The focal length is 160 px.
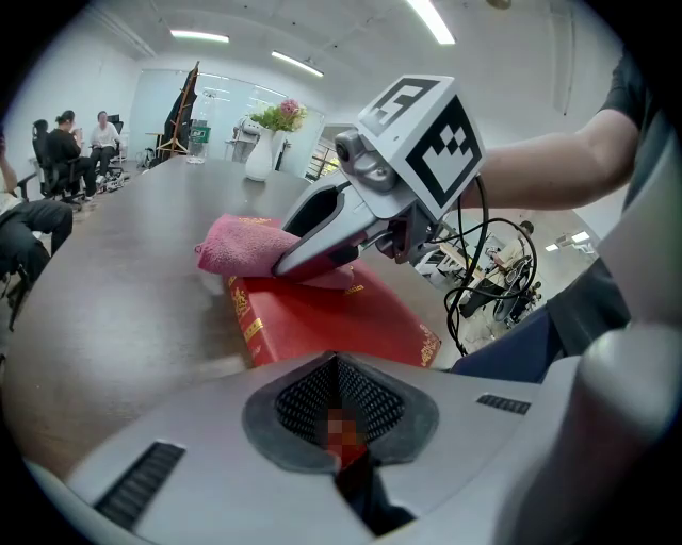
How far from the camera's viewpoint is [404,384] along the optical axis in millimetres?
63

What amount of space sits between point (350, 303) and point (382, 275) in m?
0.20

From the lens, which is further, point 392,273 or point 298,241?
point 392,273

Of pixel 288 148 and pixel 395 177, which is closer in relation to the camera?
pixel 395 177

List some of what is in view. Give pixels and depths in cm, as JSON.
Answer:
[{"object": "book", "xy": [321, 319], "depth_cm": 13.5}]

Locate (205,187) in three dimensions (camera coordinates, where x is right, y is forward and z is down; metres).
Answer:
(-0.355, 0.333, -0.228)

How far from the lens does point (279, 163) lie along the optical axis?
3.98 m

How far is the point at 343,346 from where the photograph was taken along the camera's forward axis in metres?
0.12

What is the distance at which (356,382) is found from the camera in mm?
87

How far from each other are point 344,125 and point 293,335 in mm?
5302

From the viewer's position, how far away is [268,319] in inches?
4.50

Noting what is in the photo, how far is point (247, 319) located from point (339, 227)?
102 millimetres

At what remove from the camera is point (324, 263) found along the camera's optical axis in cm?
12.9

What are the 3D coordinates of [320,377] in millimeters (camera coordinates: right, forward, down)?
(-10, 87, 64)

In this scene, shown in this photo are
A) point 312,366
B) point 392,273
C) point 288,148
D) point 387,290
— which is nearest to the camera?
point 312,366

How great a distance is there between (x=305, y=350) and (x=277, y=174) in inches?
38.58

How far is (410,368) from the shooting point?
8.0 cm

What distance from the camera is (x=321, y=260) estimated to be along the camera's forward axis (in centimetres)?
12.5
